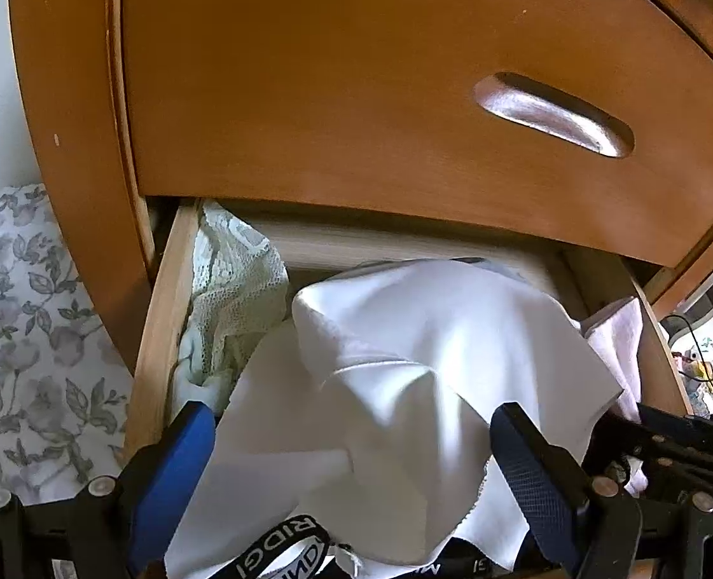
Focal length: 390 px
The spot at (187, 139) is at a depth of 0.142 metres.
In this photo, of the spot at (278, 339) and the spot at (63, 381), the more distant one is the spot at (63, 381).
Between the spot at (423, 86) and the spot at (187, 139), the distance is 0.097 metres.
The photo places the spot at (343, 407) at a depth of 0.117 metres.
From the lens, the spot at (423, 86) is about 0.135 metres away.
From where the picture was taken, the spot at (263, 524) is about 0.096 metres away.
